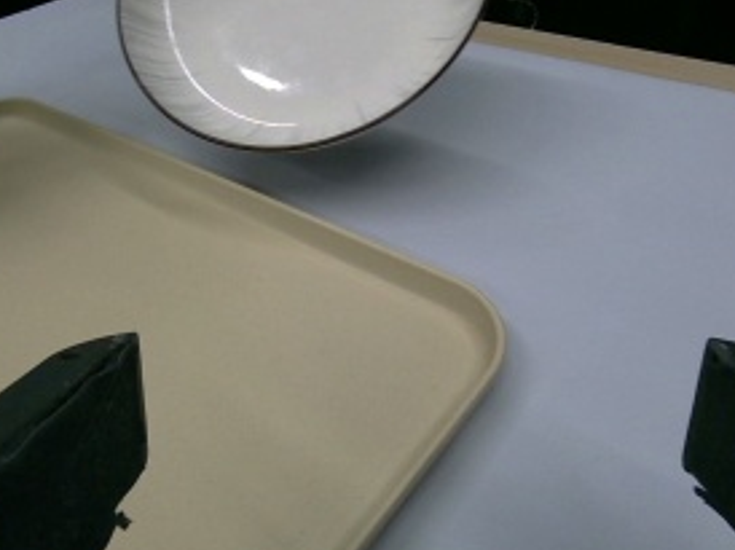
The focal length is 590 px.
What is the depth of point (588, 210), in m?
0.28
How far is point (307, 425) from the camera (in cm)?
19.7
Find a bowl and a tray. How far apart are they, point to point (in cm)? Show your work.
Bowl: pixel (274, 68), depth: about 29.9 cm
Tray: pixel (6, 237), depth: about 28.9 cm
Difference in the image plane: about 15.9 cm
Depth difference = 29.9 - 28.9 = 1.0 cm
Total distance = sqrt(difference in the image plane^2 + depth difference^2) = sqrt(15.9^2 + 1.0^2) = 15.9 cm
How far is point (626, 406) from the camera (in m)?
0.20
